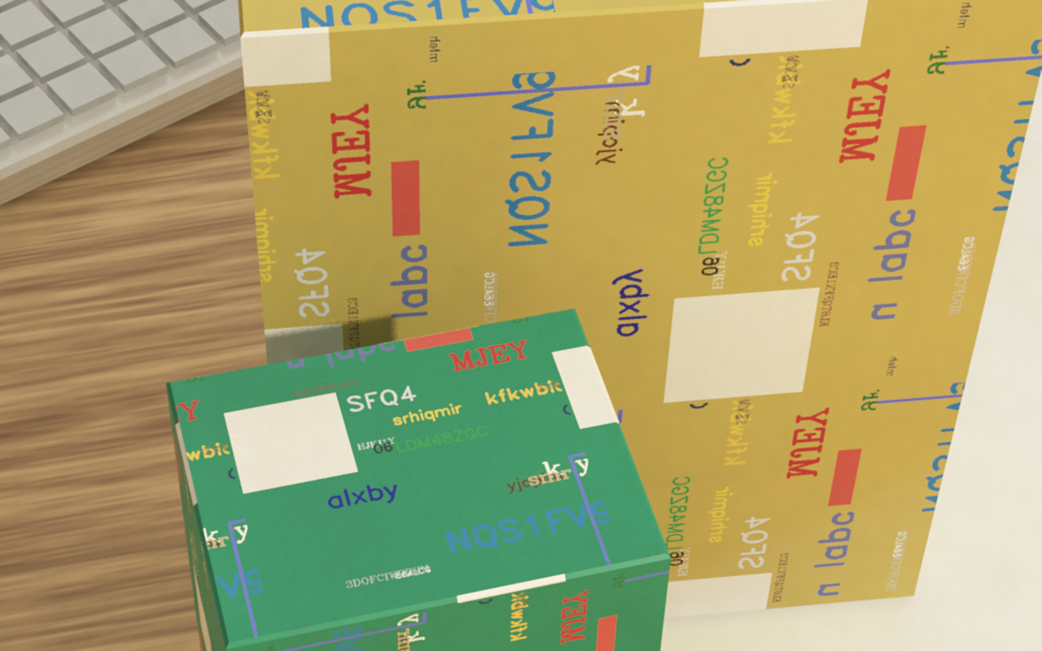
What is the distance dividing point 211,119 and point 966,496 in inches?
10.76

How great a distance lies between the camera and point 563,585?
0.46m

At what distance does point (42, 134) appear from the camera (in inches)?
29.91

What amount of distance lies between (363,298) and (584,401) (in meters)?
0.08

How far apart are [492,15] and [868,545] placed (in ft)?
0.71

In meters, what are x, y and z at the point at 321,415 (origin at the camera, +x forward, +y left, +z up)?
(0.481, 0.040, -0.018)

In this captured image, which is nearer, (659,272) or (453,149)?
(453,149)

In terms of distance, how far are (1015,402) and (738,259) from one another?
188mm

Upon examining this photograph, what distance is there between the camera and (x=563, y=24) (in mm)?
494

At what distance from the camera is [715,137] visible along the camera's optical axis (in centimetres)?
52.4

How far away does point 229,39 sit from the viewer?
2.588 ft

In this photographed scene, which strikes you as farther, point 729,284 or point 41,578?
point 41,578

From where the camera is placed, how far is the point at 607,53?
1.646 feet

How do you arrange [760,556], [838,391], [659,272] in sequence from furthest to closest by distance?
[760,556] → [838,391] → [659,272]

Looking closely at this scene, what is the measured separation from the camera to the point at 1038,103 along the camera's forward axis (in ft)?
2.62

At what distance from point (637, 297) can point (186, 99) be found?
0.27 m

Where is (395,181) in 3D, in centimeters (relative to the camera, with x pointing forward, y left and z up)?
(52.1, 2.7, 3.1)

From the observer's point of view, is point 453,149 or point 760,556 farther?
point 760,556

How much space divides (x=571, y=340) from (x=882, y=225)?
0.09 metres

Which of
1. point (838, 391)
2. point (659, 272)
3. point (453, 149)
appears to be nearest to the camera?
point (453, 149)

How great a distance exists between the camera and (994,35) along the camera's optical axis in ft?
1.68

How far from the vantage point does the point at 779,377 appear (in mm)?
586

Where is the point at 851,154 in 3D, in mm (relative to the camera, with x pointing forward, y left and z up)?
(532, -73, 38)
